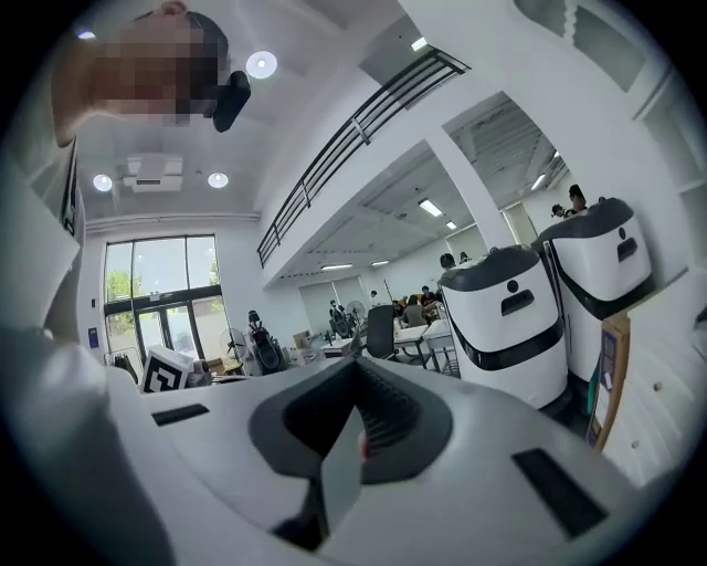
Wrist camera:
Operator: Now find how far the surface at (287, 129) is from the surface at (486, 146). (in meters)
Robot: Around 4.080 m, point to point.
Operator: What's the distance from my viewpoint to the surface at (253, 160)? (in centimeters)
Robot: Maybe 345.3 cm.
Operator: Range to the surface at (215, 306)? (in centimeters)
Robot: Roughly 390.0 cm.
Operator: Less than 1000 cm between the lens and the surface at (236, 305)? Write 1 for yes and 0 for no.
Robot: 1
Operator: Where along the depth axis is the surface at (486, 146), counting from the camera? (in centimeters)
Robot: Approximately 175.7 cm.
